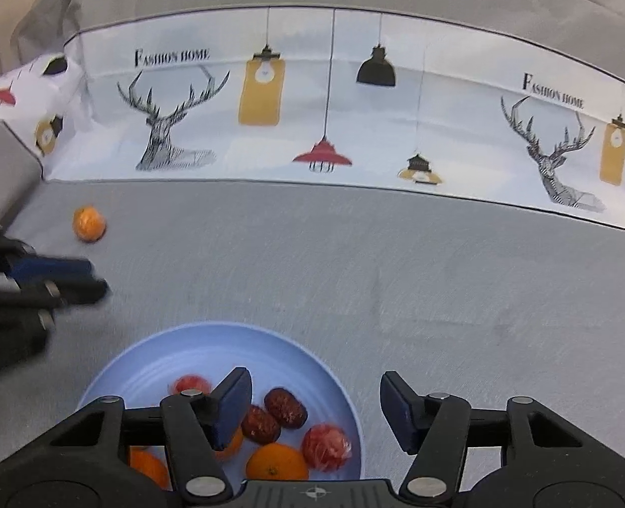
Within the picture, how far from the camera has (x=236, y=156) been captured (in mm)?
520

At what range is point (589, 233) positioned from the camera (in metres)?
0.423

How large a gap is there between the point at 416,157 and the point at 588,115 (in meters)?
0.334

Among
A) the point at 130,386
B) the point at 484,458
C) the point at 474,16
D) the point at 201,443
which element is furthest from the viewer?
the point at 474,16

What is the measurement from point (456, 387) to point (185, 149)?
0.482 m

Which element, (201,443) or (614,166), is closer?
(201,443)

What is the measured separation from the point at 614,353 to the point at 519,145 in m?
0.365

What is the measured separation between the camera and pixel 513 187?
1.604 feet

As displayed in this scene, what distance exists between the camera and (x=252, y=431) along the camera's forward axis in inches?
8.71

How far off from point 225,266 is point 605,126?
65.1 centimetres

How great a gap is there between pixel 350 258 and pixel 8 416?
0.353 m

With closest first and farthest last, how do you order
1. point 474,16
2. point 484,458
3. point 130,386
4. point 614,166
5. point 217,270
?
point 484,458, point 130,386, point 217,270, point 474,16, point 614,166

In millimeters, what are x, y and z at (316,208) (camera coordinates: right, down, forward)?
(5, -52, 434)

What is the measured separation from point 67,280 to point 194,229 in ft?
0.769

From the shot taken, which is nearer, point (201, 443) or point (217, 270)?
point (201, 443)

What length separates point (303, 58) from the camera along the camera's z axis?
1.674ft

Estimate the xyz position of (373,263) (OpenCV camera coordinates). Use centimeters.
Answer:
(5.9, 0.9, 36.6)

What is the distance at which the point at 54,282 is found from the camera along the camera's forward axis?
0.161 meters

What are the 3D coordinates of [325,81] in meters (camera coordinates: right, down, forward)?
(0.018, -0.254, 0.516)

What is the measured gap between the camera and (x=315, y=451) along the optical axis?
20.1 cm

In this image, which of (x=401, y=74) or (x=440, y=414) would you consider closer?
(x=440, y=414)

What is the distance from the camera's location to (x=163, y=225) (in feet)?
1.343

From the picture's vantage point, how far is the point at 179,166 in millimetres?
507
